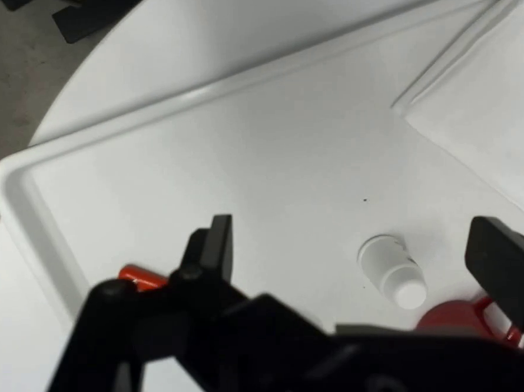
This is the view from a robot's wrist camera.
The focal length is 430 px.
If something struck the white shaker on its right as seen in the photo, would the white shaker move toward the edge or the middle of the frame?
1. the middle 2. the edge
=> 1. the middle
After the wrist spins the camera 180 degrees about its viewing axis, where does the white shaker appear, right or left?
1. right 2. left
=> 2. left
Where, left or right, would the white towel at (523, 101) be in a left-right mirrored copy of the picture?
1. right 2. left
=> 2. left
